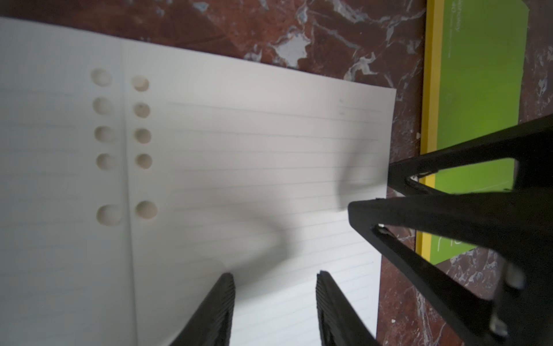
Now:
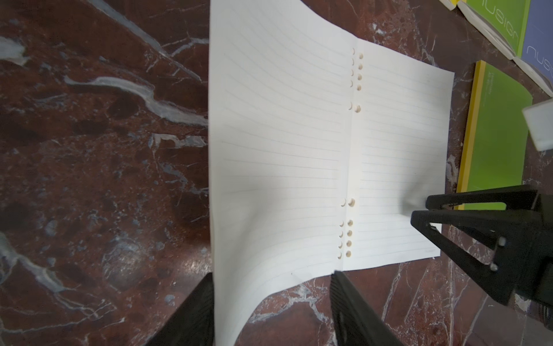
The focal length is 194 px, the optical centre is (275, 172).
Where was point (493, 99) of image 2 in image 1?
[465, 37]
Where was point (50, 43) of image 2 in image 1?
out of view
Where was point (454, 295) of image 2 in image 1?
[432, 341]
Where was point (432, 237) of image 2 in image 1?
moved
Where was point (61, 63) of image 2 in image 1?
out of view
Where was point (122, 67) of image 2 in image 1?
out of view
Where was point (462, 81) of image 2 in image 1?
[406, 21]
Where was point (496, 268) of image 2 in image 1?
moved
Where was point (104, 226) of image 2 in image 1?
out of view
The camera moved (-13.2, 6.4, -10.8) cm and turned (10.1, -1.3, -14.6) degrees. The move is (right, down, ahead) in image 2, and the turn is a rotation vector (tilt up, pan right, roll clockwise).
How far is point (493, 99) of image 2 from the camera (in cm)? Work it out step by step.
In image 1: (465, 37)
Lens distortion: small, but non-square pixels can throw off triangulation
Depth ≈ 26.5 cm
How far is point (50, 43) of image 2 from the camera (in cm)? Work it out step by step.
In image 1: out of view, so can't triangulate
Depth ≈ 11.3 cm
